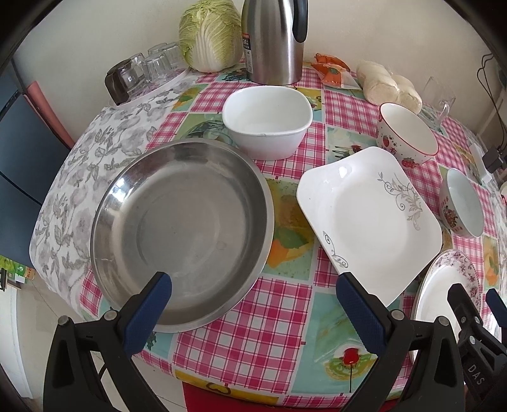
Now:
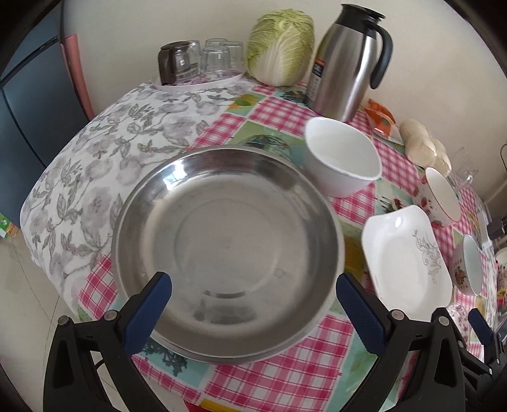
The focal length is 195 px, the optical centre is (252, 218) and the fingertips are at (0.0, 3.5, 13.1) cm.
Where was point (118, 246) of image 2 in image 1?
[95, 254]
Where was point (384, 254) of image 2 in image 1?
[339, 207]
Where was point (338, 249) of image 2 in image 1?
[266, 210]
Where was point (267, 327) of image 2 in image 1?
[214, 294]
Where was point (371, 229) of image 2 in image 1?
[309, 182]
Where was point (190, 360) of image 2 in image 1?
[157, 333]
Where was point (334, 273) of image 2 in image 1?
[265, 232]
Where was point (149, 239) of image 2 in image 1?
[118, 243]
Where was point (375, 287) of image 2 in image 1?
[324, 244]
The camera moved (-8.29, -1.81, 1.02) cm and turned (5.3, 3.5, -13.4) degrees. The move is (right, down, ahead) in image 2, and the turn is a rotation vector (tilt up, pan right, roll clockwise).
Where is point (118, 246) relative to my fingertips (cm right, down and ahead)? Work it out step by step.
Match in image 1: (95, 254)
Lens distortion: too large to triangulate
Depth by eye ≈ 15.7 cm
Right of the camera ≈ -13.1 cm
Down from the camera ≈ 2.8 cm
From the fingertips = (right, down, depth) - fingertips = (-13.1, 2.8, 15.7) - (0.0, 3.5, 13.1) = (-13.1, -0.7, 2.6) cm
If I closed now, would that point be between the fingertips? no
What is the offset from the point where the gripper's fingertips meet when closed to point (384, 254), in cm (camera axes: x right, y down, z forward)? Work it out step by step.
Match in image 1: (339, 207)
Lens distortion: too large to triangulate
Depth by eye ≈ 20.5 cm
Right of the camera ≈ 16.9 cm
Down from the camera ≈ 4.7 cm
From the fingertips = (right, down, depth) - fingertips = (16.9, 4.7, 20.5) - (0.0, 3.5, 13.1) = (16.9, 1.2, 7.4) cm
If I closed now, would that point be between the fingertips? no
